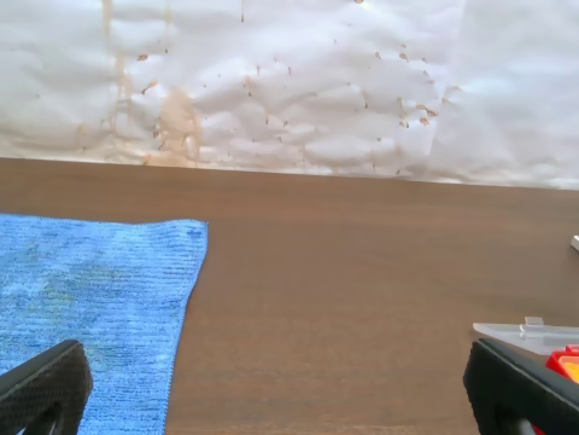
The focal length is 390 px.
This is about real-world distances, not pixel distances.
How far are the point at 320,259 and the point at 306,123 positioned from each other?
9.85 inches

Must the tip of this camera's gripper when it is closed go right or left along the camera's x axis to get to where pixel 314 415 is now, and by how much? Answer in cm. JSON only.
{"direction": "right", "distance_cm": 2.2}

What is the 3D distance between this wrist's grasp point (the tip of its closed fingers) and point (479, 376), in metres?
0.048

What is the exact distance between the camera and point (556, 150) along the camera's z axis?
0.645 m

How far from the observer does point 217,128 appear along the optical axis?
0.589 m

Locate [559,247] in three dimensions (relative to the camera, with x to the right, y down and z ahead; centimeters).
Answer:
(33.4, 3.7, 50.2)

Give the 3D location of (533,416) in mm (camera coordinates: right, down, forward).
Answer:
(42, 35, 70)

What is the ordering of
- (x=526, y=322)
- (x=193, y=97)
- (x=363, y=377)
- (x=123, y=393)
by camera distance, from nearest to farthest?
(x=123, y=393)
(x=363, y=377)
(x=526, y=322)
(x=193, y=97)

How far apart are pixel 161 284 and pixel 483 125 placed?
0.530m

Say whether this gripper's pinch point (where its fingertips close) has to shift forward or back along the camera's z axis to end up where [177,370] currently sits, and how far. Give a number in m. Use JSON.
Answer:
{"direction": "forward", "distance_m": 0.190}

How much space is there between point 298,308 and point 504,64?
48.2cm

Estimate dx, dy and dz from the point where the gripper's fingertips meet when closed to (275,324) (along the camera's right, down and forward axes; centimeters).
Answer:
(-0.7, 5.6, 24.1)

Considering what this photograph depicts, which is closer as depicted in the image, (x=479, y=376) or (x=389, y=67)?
(x=479, y=376)

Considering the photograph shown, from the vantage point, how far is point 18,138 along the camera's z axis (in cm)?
57.1

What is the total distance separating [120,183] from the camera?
1.777 ft

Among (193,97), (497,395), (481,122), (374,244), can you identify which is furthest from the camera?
(481,122)

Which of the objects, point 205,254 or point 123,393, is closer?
point 123,393

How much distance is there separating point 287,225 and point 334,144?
0.191 meters

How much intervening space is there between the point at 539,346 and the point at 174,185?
0.458 meters

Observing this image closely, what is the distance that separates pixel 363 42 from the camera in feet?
1.804

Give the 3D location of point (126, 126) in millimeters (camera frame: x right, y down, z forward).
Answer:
(-247, -137, 576)

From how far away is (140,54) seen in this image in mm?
532

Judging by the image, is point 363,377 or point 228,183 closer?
point 363,377

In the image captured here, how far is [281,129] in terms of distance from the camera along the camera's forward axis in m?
0.596

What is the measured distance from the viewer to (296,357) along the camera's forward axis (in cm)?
31.0

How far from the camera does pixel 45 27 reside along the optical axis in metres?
0.506

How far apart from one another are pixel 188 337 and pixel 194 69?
15.36 inches
